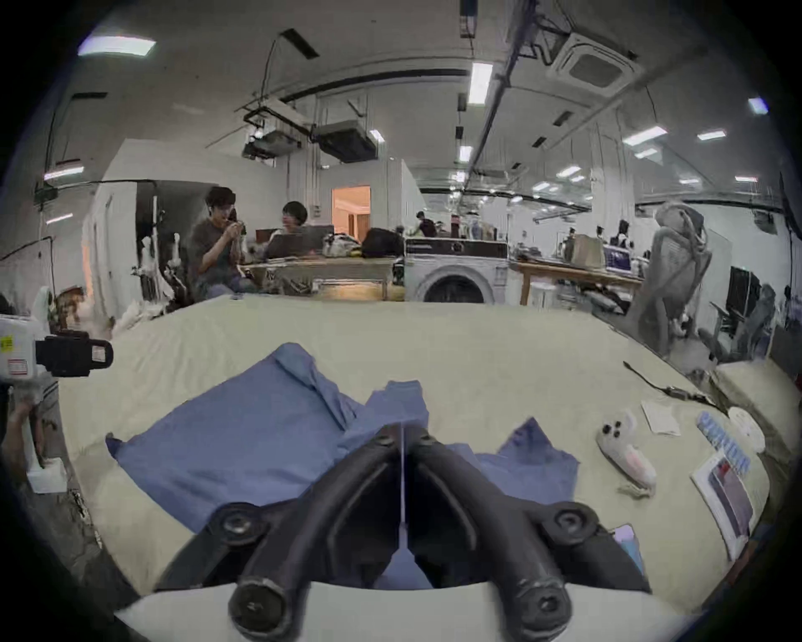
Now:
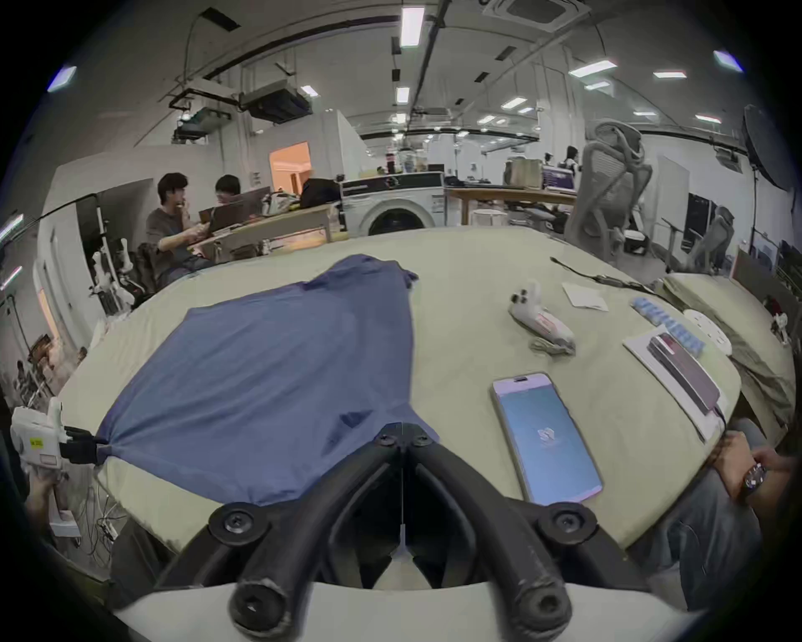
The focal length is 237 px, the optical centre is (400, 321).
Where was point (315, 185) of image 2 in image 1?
[378, 236]
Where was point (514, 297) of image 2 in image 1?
[606, 428]
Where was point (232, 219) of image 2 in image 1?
[289, 248]
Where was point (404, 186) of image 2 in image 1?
[468, 253]
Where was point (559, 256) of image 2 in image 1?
[630, 359]
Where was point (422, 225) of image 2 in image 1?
[482, 297]
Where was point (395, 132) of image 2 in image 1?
[453, 189]
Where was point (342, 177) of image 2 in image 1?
[402, 229]
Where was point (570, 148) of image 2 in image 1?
[622, 222]
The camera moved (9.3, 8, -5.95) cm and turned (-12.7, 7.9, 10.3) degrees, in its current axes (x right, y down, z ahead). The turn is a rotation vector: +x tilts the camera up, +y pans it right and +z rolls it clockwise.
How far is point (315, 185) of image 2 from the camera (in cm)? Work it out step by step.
Match in image 1: (378, 236)
Lens distortion: too large to triangulate
Estimated depth ≈ 114.0 cm
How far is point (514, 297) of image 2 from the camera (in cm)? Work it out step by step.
Match in image 1: (606, 428)
Lens distortion: too large to triangulate
Estimated depth ≈ 35.1 cm
